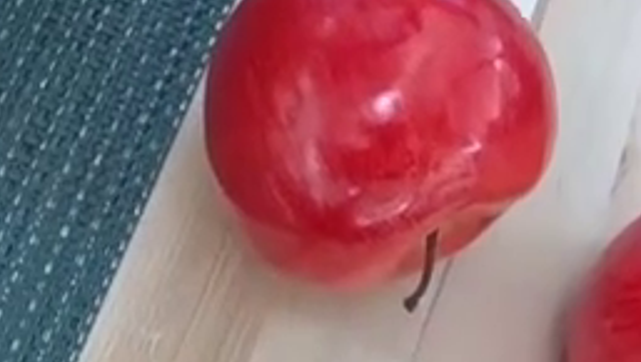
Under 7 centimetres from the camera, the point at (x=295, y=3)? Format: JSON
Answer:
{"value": false}
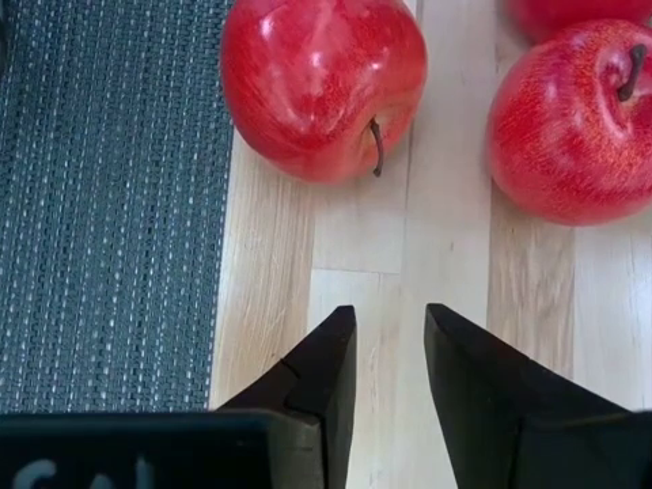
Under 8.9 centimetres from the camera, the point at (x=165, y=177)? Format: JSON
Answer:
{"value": false}
